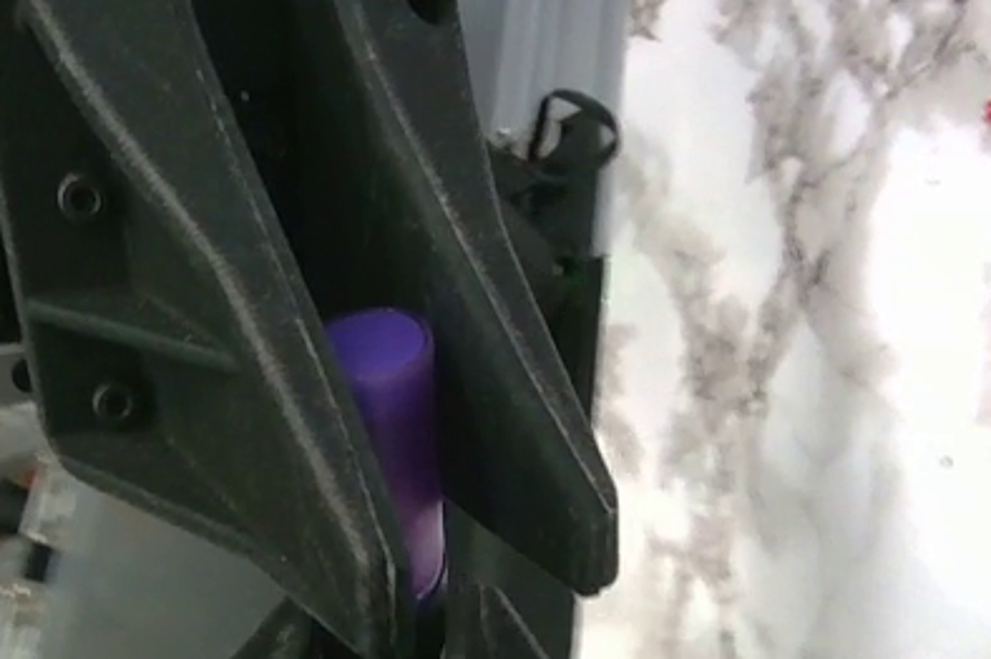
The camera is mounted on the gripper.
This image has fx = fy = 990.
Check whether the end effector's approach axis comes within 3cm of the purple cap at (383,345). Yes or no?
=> no
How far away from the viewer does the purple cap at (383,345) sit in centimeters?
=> about 11.8cm
